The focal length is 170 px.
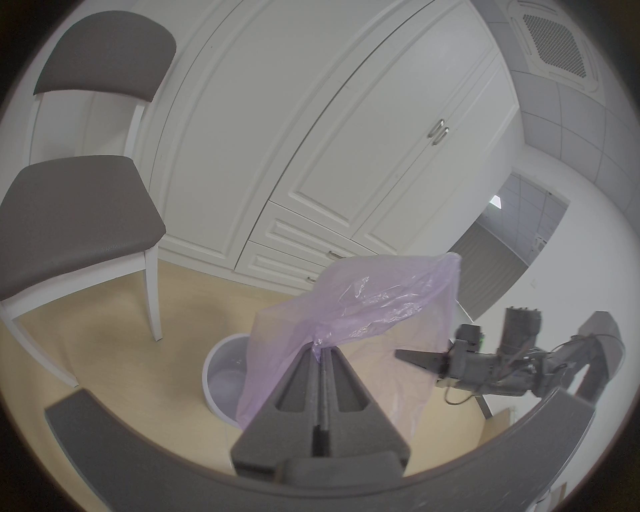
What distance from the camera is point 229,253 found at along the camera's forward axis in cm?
65.6

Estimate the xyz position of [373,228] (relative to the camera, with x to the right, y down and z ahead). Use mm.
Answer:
(244, -132, 769)

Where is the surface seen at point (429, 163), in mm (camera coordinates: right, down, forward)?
(467, -398, 607)

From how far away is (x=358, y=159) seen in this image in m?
0.543

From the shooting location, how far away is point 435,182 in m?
0.677

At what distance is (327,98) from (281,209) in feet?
1.286

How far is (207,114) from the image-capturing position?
336 millimetres

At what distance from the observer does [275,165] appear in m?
0.493

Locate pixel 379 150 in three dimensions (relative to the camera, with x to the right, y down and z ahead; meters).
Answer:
(0.213, -0.377, 0.536)

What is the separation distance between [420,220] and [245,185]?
0.821 metres

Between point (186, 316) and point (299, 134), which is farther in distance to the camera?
point (186, 316)

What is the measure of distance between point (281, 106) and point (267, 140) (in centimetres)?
10.7

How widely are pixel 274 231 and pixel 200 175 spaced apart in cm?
32.6

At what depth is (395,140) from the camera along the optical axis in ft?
1.703

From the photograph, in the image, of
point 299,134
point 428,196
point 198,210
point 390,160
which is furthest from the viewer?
point 428,196

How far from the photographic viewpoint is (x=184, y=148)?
37.1 centimetres

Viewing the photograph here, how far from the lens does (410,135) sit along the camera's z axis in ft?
1.687

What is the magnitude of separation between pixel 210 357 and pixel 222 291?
450mm

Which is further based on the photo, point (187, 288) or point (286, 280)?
point (286, 280)

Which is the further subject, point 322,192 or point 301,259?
point 301,259

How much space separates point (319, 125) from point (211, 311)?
76.2 cm

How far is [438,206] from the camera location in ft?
2.565

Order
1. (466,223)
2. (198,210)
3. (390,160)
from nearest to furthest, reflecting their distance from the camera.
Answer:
(198,210) → (390,160) → (466,223)
